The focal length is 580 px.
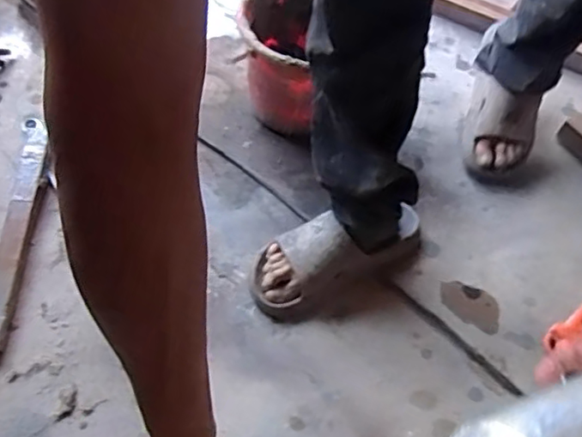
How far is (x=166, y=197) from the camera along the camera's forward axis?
296 mm

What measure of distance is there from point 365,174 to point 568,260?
0.397 metres

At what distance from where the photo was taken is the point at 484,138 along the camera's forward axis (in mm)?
975

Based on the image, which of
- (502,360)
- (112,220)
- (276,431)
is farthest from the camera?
(502,360)

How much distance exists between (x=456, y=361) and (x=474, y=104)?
1.471ft

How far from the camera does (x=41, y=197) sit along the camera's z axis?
2.757 ft

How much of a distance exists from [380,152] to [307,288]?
222 mm

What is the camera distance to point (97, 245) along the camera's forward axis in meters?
0.280

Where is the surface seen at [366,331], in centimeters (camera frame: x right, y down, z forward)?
(10.6, 16.3, 81.0)

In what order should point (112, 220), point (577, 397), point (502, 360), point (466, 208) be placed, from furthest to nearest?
point (466, 208) > point (502, 360) > point (577, 397) > point (112, 220)

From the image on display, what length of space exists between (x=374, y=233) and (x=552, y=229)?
12.86 inches

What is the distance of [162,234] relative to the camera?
298 mm

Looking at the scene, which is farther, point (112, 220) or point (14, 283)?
point (14, 283)

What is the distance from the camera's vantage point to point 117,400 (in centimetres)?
70.7

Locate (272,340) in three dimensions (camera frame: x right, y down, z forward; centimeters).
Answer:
(-2.7, 17.2, 78.7)

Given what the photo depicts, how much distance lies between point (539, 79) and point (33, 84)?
2.729 feet

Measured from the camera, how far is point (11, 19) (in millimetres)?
1108

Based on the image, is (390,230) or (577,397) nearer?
(577,397)

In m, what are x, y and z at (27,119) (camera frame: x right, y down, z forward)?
(-0.440, -0.161, 0.956)

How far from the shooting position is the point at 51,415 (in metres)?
0.690

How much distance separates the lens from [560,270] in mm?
899

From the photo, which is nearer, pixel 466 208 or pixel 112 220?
pixel 112 220

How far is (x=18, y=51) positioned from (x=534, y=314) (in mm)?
985
